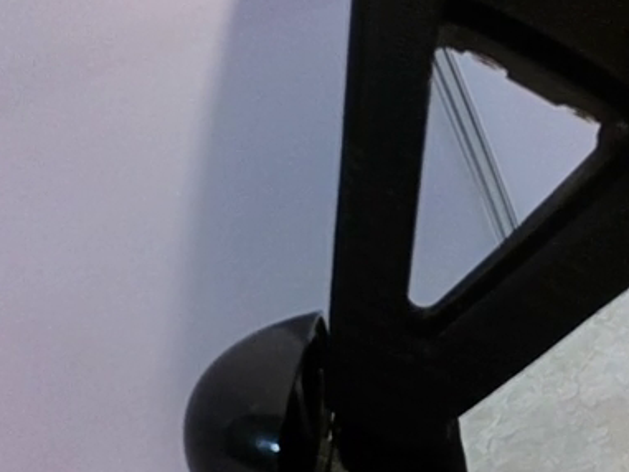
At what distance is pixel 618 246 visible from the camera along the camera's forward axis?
0.060 metres

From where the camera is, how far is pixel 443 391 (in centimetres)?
7.1

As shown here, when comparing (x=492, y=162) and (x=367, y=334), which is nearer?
(x=367, y=334)

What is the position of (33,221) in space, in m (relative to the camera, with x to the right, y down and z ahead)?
(-0.269, -0.015, 0.495)

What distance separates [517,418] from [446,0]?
1.701 ft

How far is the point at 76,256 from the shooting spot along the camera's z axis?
51.7cm

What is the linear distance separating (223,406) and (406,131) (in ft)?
0.132

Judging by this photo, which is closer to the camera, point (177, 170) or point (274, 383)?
point (274, 383)

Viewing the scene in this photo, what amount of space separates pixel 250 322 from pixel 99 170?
23.0 cm

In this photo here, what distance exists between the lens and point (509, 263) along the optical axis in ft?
0.216

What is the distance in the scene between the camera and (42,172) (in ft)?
1.651

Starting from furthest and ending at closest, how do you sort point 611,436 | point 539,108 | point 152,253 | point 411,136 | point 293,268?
point 539,108 → point 293,268 → point 152,253 → point 611,436 → point 411,136

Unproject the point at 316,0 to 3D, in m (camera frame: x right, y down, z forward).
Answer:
(-0.004, -0.315, 0.712)

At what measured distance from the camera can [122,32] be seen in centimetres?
55.8

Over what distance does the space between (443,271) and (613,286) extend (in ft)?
2.471

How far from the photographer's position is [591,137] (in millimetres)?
707

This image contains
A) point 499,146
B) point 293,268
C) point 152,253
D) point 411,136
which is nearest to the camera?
point 411,136

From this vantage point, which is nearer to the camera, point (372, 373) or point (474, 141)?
point (372, 373)

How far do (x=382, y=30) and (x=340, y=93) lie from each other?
0.683m

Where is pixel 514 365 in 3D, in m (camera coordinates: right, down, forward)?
(0.026, 0.017, 0.068)

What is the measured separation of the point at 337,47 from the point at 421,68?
710 mm

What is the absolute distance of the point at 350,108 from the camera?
6.2 cm

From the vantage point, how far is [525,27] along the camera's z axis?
0.198 feet
